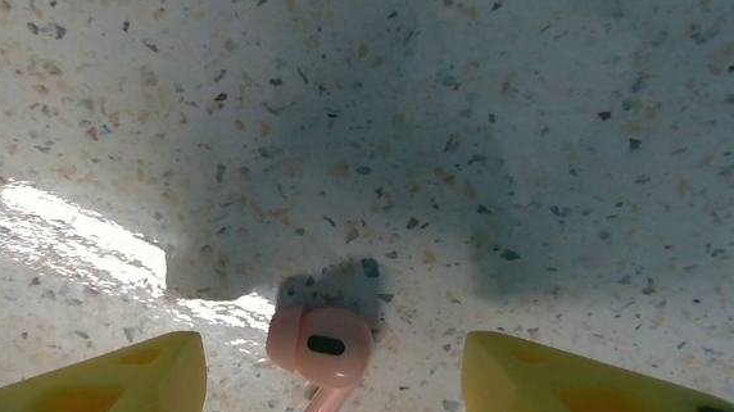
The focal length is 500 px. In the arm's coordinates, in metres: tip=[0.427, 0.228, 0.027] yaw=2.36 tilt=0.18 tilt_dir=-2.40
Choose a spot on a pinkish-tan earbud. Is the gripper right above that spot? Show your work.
Pinkish-tan earbud: pixel (318, 343)
Spot straight below the gripper: (332, 352)
Offset right in the picture ≈ -0.002 m
Offset up in the picture ≈ 0.001 m
Picture right, in the arm's axes = (cos(yaw), sin(yaw)) = (cos(2.36), sin(2.36)) = (-0.710, 0.704)
Picture up, in the arm's axes = (-sin(yaw), cos(yaw)) = (-0.704, -0.710)
Move = offset right × picture right + offset up × picture up = -0.002 × (-0.710, 0.704) + 0.001 × (-0.704, -0.710) = (0.001, -0.002) m
Target = tip + move = (0.427, 0.228) + (0.001, -0.002) = (0.428, 0.226) m
Distance to move = √(0.001² + (-0.002)²) = 0.002 m
Lined up (within 0.02 m)? 0.002 < 0.02, so yes
